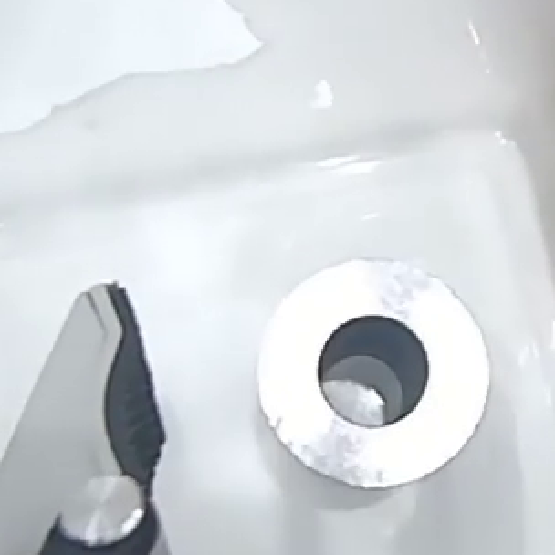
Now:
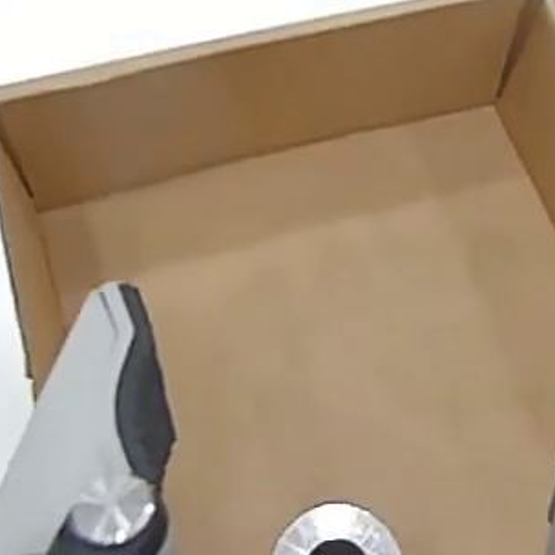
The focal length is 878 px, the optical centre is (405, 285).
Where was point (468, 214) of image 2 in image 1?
out of view
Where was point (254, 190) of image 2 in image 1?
out of view
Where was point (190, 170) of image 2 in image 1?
out of view
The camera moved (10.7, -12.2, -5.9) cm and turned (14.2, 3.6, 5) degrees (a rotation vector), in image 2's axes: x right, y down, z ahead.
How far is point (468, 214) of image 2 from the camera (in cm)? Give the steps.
Same point in image 1: out of view, so can't triangulate
Depth ≈ 36.4 cm
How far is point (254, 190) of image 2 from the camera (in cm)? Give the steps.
Same point in image 1: out of view, so can't triangulate
Depth ≈ 36.0 cm
